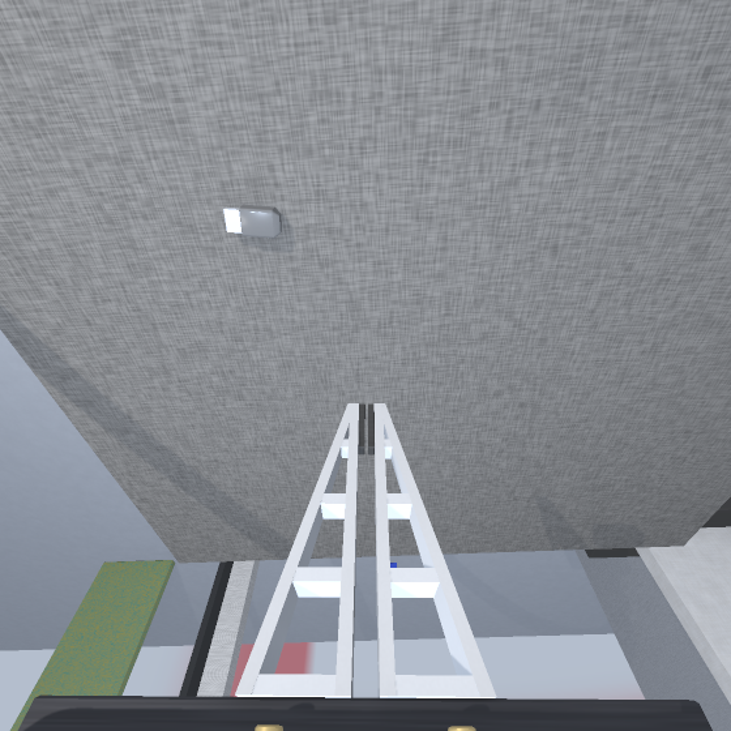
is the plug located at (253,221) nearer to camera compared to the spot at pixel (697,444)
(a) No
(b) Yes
(b) Yes
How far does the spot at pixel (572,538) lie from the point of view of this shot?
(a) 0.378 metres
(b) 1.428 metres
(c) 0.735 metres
(c) 0.735 metres
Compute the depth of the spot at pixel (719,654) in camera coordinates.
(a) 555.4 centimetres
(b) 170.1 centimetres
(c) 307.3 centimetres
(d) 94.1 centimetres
(d) 94.1 centimetres
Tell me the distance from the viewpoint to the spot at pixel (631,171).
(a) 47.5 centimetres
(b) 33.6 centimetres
(b) 33.6 centimetres
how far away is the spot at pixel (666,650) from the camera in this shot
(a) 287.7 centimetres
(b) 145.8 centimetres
(b) 145.8 centimetres
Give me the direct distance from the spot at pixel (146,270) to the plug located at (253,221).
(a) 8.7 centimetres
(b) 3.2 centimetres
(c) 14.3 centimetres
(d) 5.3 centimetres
(c) 14.3 centimetres
